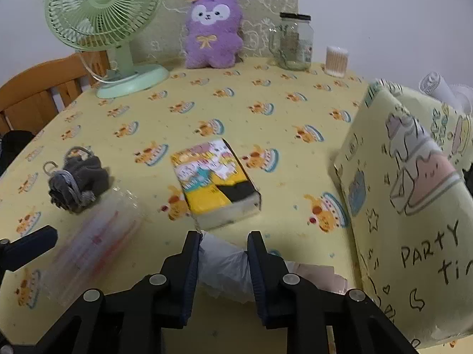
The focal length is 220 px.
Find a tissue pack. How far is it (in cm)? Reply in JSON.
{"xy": [220, 194], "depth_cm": 14.9}
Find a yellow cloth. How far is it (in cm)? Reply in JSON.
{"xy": [283, 120], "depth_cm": 26.7}
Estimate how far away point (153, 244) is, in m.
0.150
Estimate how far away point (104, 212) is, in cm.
14.6
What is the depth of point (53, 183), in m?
0.150
